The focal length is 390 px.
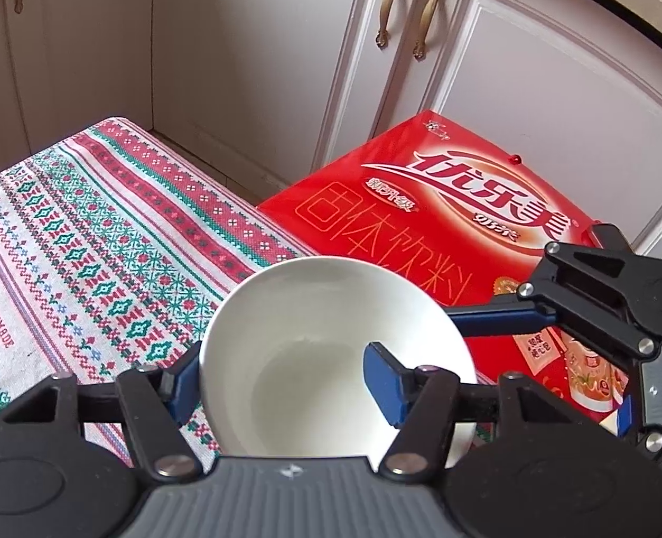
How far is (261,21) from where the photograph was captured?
623 mm

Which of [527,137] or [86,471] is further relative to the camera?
[527,137]

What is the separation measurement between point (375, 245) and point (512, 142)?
15.36 inches

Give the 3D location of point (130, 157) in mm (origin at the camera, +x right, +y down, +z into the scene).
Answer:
(-157, -88, 273)

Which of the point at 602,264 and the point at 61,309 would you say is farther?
the point at 61,309

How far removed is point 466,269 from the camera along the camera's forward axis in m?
0.298

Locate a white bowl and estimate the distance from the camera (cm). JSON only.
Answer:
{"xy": [326, 351], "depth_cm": 18.2}

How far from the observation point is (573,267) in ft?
0.510

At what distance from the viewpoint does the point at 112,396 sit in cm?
8.6

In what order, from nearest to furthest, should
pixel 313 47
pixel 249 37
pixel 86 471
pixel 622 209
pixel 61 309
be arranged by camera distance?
pixel 86 471
pixel 61 309
pixel 622 209
pixel 313 47
pixel 249 37

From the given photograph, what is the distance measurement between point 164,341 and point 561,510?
0.630 feet

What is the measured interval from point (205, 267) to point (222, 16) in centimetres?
68.3

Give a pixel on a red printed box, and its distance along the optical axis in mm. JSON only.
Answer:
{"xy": [454, 213], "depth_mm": 340}

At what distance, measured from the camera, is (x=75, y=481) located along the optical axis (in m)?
0.046

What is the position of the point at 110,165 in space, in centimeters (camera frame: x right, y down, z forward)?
(-17.0, -8.0, 26.4)

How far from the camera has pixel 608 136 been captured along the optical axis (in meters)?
0.440

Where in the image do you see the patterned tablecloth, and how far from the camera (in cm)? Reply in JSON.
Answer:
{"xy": [30, 261], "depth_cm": 19.2}

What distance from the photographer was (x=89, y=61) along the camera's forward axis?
678 millimetres

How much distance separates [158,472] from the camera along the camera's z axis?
0.177 feet

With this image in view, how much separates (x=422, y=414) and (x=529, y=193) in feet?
1.344
